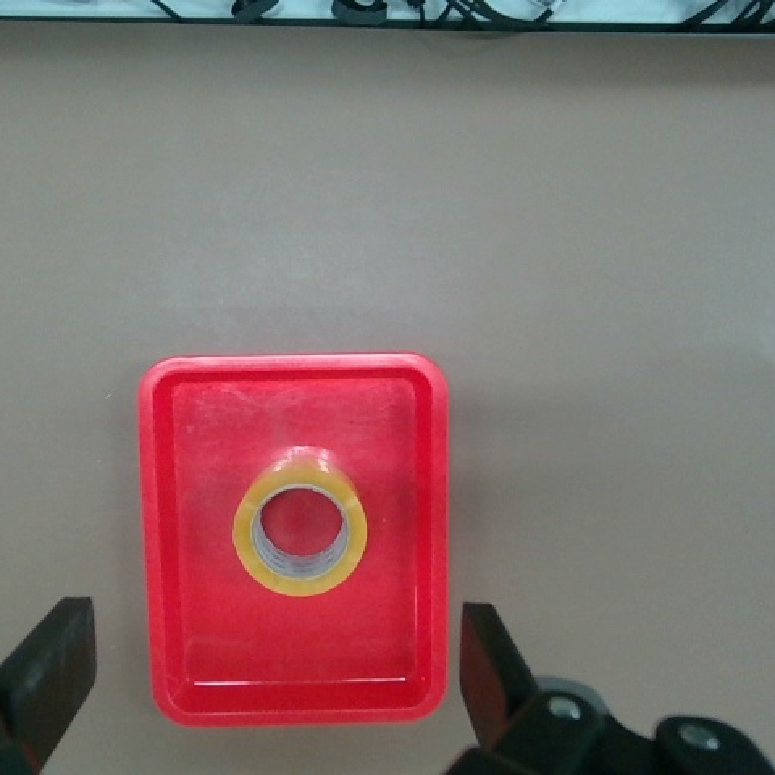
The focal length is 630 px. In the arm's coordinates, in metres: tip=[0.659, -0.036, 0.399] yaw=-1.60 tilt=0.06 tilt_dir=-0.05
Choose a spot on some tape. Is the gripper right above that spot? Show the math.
Tape: at (291, 573)
Spot straight below the gripper: (309, 432)
Error right in the picture: about -0.016 m
Error up in the picture: about -0.118 m
Picture right, in the arm's axes = (cos(yaw), sin(yaw)) = (cos(-1.60), sin(-1.60)) = (-0.029, -1.000)
Picture up, in the arm's axes = (-sin(yaw), cos(yaw)) = (1.000, -0.029)
Move = error right * picture right + error up * picture up = -0.016 * (-0.029, -1.000) + (-0.118) * (1.000, -0.029) = (-0.118, 0.019) m
Goal = tip + move = (0.659, -0.036) + (-0.118, 0.019) = (0.541, -0.017) m
Length of the move = sqrt((-0.118)^2 + 0.019^2) = 0.120 m
Lined up (within 0.02 m)? 0.120 >= 0.02, so no
